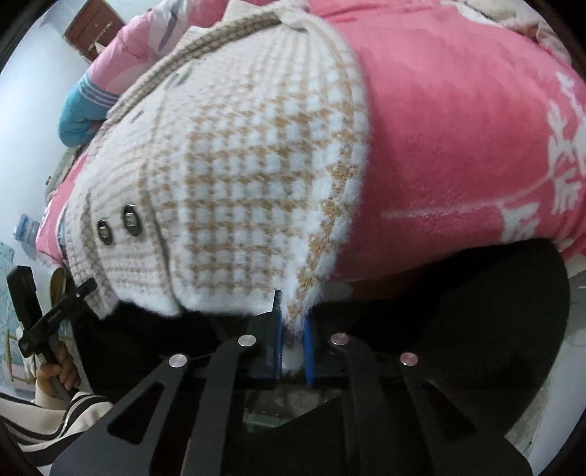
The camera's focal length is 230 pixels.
How far does the surface at (435, 97) sit from the surface at (241, 156)?
Answer:
119 mm.
From the surface at (310, 276), how far is the surface at (267, 104)?
Answer:
100 mm.
Give me the depth of the surface at (435, 97).
Answer:
91 mm.
Give the depth of the surface at (436, 224) relative to the camera.
Answer:
105 mm.
